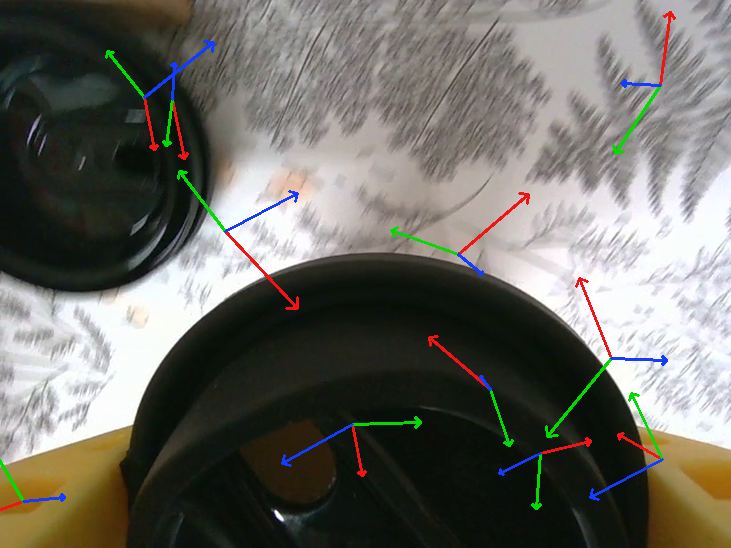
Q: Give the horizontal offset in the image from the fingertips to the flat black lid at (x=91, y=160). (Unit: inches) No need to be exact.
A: left 4
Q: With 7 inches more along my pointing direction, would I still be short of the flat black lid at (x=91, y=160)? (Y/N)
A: N
